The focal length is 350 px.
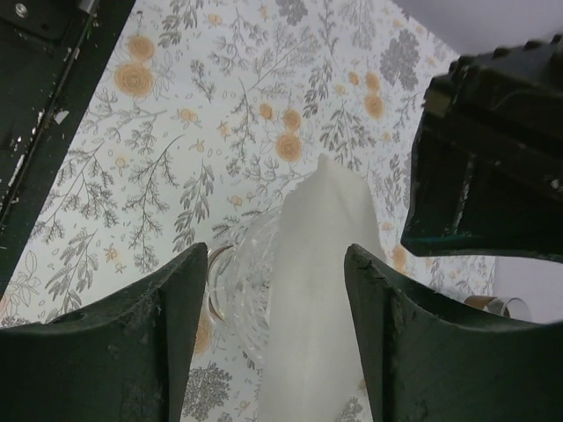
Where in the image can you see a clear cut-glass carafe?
(241, 280)

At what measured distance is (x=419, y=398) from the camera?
7.5cm

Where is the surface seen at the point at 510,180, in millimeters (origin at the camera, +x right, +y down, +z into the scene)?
(81, -11, 120)

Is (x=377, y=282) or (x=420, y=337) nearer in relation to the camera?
(x=420, y=337)

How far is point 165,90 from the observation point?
39.5 centimetres

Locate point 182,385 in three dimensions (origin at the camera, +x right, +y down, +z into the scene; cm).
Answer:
(-3.2, 5.7, 11.2)

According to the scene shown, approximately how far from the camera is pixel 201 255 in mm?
139

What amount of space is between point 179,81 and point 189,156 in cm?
9.1

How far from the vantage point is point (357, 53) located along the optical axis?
0.545 metres

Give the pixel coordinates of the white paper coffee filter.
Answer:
[317,290]

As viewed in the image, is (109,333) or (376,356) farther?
(376,356)

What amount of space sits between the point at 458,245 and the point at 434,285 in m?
0.457

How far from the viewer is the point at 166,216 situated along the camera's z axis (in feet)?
1.239

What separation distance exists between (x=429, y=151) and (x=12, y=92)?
0.374 meters

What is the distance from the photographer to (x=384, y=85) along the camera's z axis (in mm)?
565

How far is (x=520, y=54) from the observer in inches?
4.37

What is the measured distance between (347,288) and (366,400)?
0.403m

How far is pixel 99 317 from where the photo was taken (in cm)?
7.4

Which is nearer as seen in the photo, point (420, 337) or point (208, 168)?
point (420, 337)
